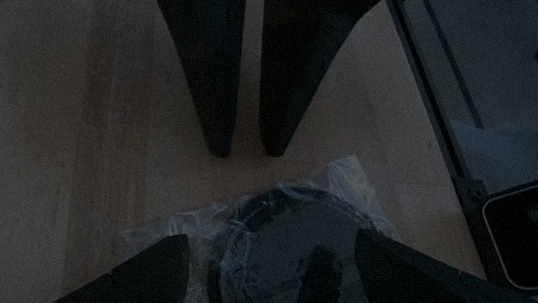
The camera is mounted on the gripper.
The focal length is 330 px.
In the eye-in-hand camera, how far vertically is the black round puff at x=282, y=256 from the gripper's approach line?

down 13 mm

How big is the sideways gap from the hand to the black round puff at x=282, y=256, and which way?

right 6 mm

